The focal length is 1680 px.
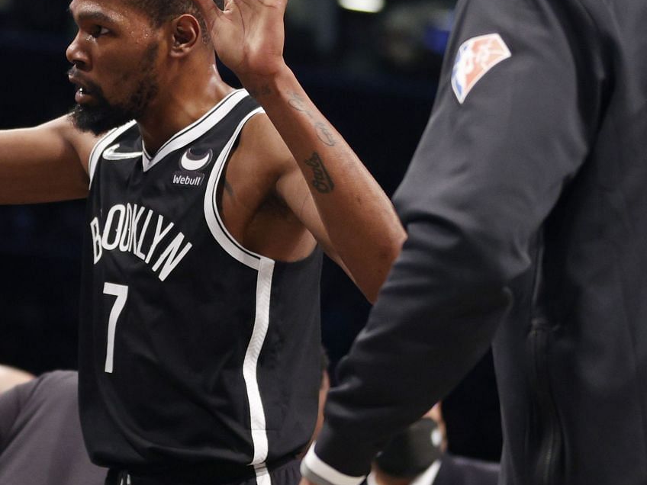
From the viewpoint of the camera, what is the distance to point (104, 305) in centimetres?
356

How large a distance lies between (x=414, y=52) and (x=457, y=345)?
18803mm

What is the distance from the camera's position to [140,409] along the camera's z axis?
11.3ft

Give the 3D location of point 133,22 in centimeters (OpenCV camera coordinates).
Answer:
(-42, -49, 372)

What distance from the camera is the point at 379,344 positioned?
2.44 meters

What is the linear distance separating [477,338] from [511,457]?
29cm

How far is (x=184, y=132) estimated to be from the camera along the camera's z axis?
12.0 feet

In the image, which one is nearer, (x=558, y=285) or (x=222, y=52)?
(x=558, y=285)

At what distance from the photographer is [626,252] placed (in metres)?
2.55

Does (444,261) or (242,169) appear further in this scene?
(242,169)

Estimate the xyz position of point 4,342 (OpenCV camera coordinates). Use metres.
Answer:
(-3.50, 1.11, 18.32)

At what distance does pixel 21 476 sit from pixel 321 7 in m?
17.8

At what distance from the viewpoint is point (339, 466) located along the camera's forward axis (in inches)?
101

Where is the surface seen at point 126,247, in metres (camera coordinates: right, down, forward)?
(-0.42, 0.01, 3.55)

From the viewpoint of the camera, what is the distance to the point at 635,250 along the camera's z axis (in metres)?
2.55

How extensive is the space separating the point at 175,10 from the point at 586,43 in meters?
1.40

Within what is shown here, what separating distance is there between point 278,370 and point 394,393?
101 cm

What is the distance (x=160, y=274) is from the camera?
348 centimetres

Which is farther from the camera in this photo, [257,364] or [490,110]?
[257,364]

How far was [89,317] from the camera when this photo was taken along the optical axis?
3594 mm

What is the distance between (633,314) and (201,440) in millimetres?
1147
